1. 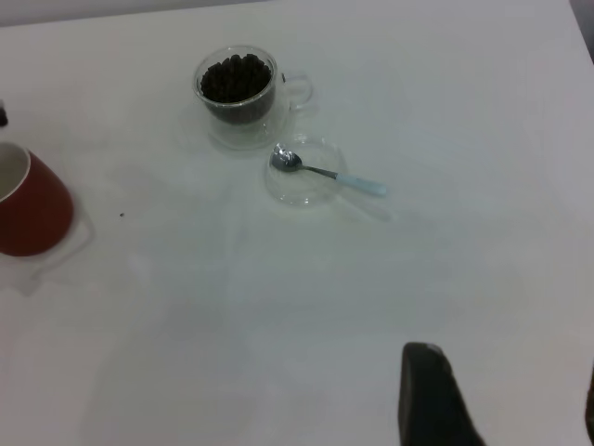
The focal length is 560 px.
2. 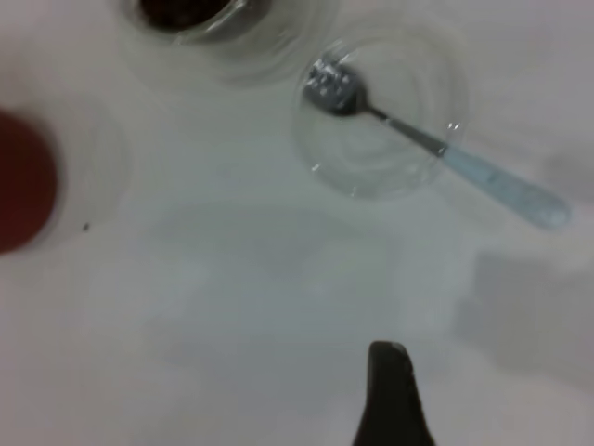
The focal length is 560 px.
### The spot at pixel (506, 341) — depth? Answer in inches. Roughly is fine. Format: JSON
{"result_in": 11}

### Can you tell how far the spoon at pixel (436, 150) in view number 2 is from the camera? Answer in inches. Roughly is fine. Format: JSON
{"result_in": 11}

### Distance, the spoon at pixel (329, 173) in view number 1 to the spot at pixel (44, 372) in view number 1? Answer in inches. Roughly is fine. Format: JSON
{"result_in": 13}

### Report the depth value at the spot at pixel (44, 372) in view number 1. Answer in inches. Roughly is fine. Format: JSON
{"result_in": 20}

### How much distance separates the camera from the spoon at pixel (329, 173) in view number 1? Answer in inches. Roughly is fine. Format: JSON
{"result_in": 23}

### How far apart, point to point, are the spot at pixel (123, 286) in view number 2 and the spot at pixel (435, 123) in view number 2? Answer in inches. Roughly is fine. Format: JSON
{"result_in": 8}

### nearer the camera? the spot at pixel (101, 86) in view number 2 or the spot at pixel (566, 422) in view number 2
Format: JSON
{"result": "spot at pixel (566, 422) in view number 2"}

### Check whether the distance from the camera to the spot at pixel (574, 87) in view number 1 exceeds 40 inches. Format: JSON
{"result": false}

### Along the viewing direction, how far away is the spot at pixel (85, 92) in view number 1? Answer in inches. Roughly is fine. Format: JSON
{"result_in": 27}

